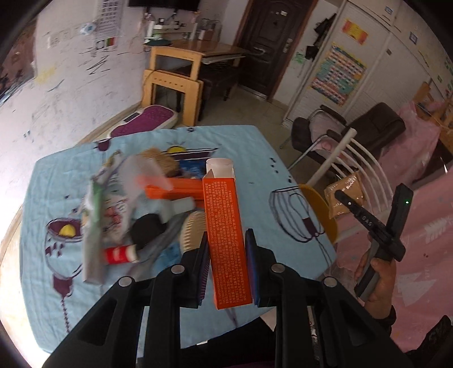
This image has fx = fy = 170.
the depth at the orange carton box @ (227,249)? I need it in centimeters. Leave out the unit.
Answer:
10.6
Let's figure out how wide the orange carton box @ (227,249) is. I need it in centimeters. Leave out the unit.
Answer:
2.2
